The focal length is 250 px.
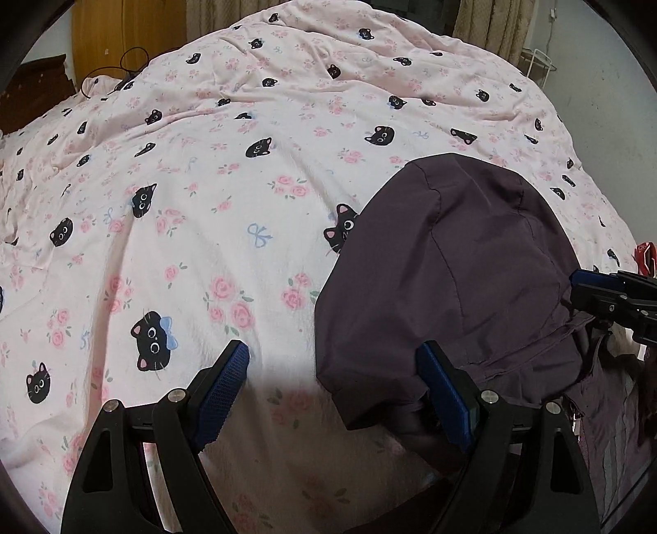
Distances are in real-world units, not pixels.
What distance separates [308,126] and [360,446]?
0.942 feet

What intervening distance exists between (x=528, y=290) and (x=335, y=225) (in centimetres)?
12.7

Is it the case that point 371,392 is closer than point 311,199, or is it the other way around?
point 371,392

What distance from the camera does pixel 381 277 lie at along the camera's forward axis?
11.8 cm

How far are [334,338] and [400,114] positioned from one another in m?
0.32

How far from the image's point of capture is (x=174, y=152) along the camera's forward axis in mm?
214

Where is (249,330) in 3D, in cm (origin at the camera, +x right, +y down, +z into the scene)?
(-3.8, 2.5, 11.5)

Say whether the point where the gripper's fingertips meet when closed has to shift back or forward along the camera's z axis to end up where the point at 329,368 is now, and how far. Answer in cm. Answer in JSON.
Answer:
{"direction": "back", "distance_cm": 2.9}

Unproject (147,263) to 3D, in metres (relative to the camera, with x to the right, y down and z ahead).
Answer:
(-0.115, -0.009, 0.130)

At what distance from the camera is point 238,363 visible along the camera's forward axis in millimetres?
97

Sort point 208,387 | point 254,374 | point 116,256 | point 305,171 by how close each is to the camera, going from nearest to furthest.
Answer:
point 208,387
point 254,374
point 116,256
point 305,171

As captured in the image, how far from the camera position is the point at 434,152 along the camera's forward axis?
224 millimetres

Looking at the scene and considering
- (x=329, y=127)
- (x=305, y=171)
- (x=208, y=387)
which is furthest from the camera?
(x=329, y=127)

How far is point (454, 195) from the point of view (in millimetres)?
140

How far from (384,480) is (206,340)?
0.10 meters

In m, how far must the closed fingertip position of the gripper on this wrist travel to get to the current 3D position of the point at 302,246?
0.06

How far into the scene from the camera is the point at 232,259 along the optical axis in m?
0.14

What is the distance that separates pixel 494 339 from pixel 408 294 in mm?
52

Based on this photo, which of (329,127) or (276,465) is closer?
(276,465)

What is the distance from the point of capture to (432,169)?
149 mm

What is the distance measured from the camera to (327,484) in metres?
0.08

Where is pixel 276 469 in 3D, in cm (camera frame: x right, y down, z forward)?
(-2.2, 7.8, 8.0)

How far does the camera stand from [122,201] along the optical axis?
6.24 inches

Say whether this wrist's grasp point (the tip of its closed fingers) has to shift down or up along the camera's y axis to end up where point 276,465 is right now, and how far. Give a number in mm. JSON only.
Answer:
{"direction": "down", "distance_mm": 42}

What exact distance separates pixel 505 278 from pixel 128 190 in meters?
0.31

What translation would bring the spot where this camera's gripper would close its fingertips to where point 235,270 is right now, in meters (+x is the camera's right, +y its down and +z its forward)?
(-0.051, -0.039, 0.002)

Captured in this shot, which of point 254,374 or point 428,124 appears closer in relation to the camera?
point 254,374
